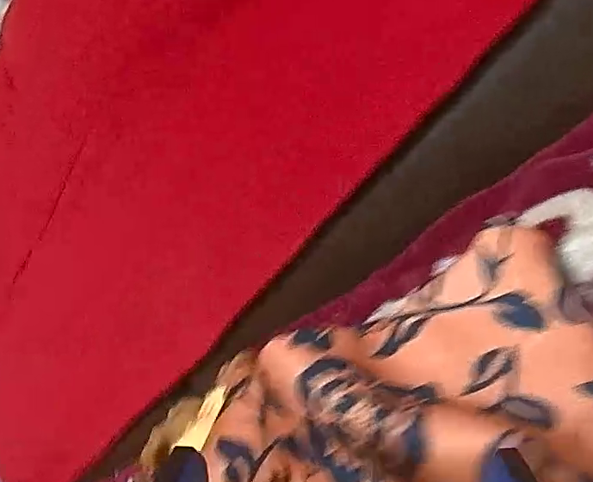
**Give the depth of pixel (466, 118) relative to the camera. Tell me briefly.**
It's 34.2 centimeters away.

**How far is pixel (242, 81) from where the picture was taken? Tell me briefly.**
The depth is 42.7 centimeters.

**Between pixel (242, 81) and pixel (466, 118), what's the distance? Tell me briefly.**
Approximately 18.8 centimeters.

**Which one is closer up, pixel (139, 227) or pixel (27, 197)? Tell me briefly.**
Pixel (139, 227) is closer to the camera.

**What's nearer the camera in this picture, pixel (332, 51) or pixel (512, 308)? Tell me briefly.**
That would be pixel (512, 308).

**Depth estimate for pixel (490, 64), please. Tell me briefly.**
The depth is 32.6 centimeters.

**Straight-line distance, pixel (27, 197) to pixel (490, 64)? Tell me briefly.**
55.7 centimeters

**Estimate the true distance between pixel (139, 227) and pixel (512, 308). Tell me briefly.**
I'd say 40.6 centimeters.

